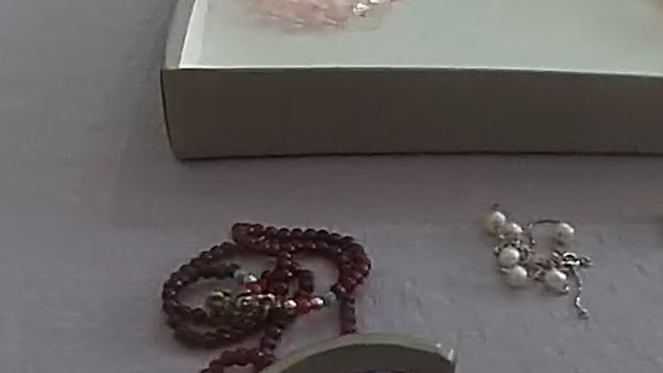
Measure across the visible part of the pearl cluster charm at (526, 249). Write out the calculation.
True size ≈ 3.2 cm
Edge pixels: (485, 233), (582, 272)
Size in the image = sqrt((582 - 485)^2 + (272 - 233)^2) = 105 px
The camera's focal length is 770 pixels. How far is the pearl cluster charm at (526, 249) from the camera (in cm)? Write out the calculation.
Depth = focal length * true size / size in the image = 770 * 3.2 / 105 = 23.5 cm
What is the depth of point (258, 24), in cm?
31.5
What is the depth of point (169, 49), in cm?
23.8
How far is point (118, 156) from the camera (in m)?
0.249
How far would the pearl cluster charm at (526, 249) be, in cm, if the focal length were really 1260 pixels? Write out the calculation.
Depth = focal length * true size / size in the image = 1260 * 3.2 / 105 = 38.4 cm
